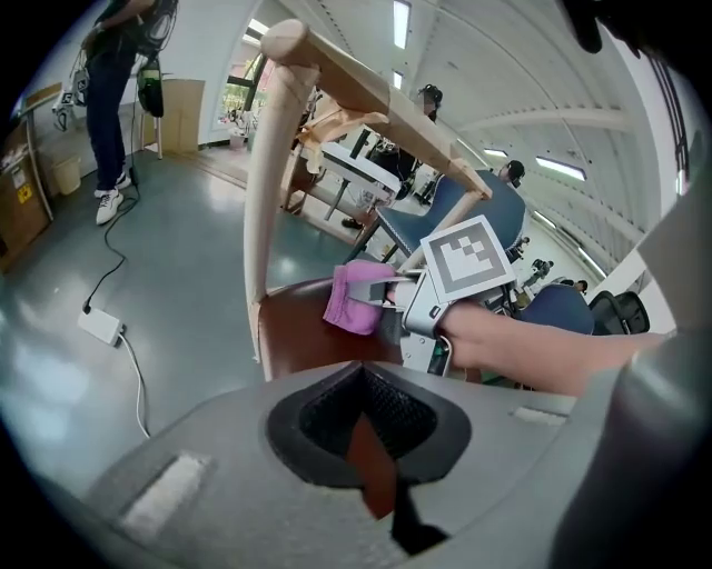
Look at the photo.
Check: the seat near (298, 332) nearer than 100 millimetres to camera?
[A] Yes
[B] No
[B]
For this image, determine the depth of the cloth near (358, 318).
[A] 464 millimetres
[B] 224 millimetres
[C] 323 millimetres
[B]
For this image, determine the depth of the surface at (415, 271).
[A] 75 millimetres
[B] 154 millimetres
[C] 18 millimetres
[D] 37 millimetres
[B]
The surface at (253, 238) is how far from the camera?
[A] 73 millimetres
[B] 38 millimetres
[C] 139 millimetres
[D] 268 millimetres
[C]
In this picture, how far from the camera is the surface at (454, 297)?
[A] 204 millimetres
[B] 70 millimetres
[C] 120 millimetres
[C]
